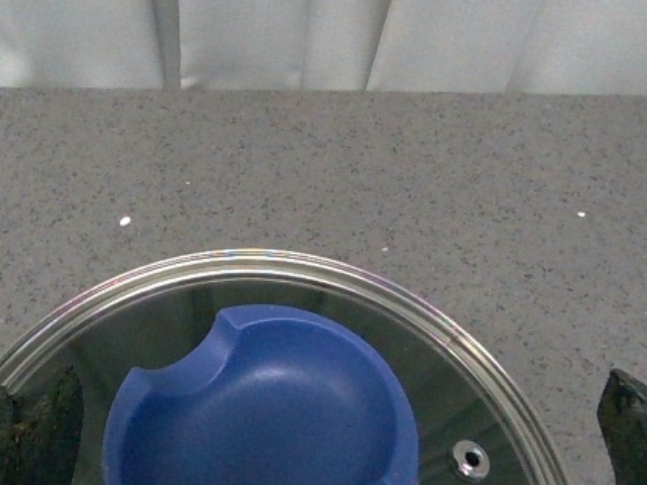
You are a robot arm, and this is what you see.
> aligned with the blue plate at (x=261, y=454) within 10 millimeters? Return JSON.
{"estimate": false}
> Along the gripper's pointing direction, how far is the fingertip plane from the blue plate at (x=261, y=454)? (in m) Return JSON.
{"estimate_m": 0.01}
